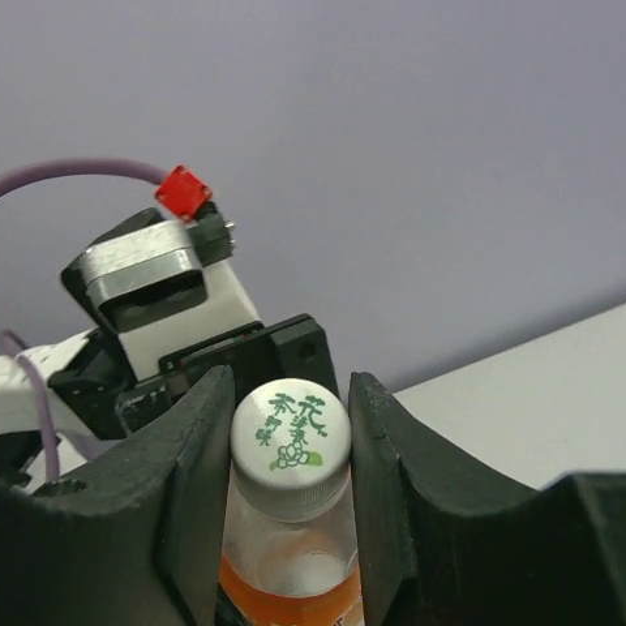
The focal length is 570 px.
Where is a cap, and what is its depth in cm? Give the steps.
Position in the image: (288, 431)
Edges: (290, 378), (290, 521)
Span in the image = 521 − 378 = 143 px
Real span ≈ 3.2 cm
Depth = focal length × real span / span in the image = 570 × 3.2 / 143 = 12.8 cm
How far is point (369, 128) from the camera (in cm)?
67.8
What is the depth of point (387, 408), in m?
0.114
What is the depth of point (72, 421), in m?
0.391
